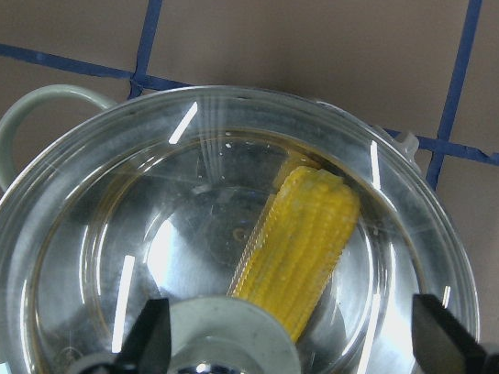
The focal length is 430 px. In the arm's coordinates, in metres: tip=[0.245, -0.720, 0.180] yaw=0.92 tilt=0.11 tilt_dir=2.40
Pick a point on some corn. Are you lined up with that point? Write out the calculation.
Corn: at (294, 247)
Where the gripper would land: (277, 251)
Offset right in the picture ≈ 0.011 m
Offset up in the picture ≈ 0.002 m
Picture right, in the arm's axes = (cos(yaw), sin(yaw)) = (cos(0.92), sin(0.92)) = (0.606, 0.796)
Picture up, in the arm's axes = (-sin(yaw), cos(yaw)) = (-0.796, 0.606)
Move = offset right · picture right + offset up · picture up = 0.011 · (0.606, 0.796) + 0.002 · (-0.796, 0.606) = (0.005, 0.010) m
Goal = tip + move = (0.245, -0.720) + (0.005, 0.010) = (0.250, -0.710) m
Length of the move = √(0.005² + 0.010²) = 0.011 m
Lined up (within 0.02 m)? 0.011 < 0.02, so yes
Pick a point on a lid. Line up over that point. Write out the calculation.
Lid: at (138, 209)
Where the gripper would land: (277, 251)
Offset right in the picture ≈ -0.091 m
Offset up in the picture ≈ 0.024 m
Picture right, in the arm's axes = (cos(yaw), sin(yaw)) = (cos(0.92), sin(0.92)) = (0.606, 0.796)
Picture up, in the arm's axes = (-sin(yaw), cos(yaw)) = (-0.796, 0.606)
Move = offset right · picture right + offset up · picture up = -0.091 · (0.606, 0.796) + 0.024 · (-0.796, 0.606) = (-0.074, -0.058) m
Goal = tip + move = (0.245, -0.720) + (-0.074, -0.058) = (0.171, -0.778) m
Length of the move = √((-0.074)² + (-0.058)²) = 0.094 m
Already lined up (within 0.02 m)? 0.094 ≥ 0.02, so no
